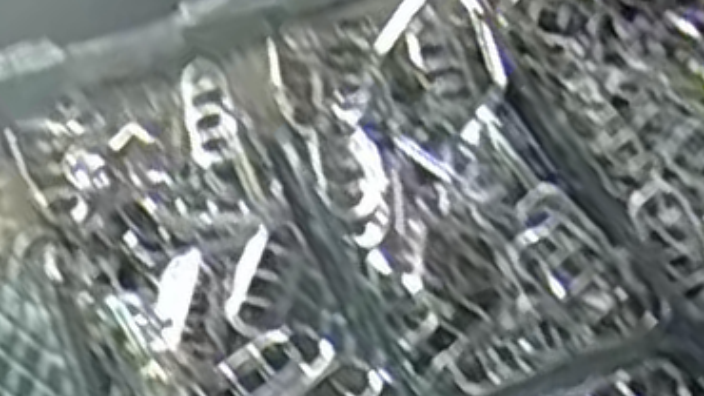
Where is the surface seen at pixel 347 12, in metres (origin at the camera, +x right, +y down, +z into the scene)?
(-0.002, -0.081, 0.592)

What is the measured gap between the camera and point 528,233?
1.698 ft

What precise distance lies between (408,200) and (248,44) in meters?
0.103

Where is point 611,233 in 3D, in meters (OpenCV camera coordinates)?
(0.097, 0.013, 0.512)

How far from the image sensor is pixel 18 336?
501 millimetres

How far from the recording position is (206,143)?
1.782 feet

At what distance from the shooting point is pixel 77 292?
49.9 cm

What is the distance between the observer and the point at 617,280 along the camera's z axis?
501 mm

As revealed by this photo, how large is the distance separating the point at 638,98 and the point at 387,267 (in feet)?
0.415

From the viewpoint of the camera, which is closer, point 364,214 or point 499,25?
point 364,214

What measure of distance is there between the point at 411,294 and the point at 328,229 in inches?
1.85

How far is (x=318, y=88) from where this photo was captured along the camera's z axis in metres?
0.562

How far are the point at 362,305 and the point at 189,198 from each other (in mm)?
83

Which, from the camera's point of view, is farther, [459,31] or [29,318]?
[459,31]

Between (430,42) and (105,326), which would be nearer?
(105,326)

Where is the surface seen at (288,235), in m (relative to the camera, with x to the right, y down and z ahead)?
(-0.025, 0.014, 0.521)

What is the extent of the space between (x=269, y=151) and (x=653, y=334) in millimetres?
164

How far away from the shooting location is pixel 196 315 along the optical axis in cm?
49.1

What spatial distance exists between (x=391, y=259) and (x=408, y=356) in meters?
0.039

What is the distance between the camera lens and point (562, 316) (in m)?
0.497

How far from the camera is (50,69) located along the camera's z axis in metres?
0.557
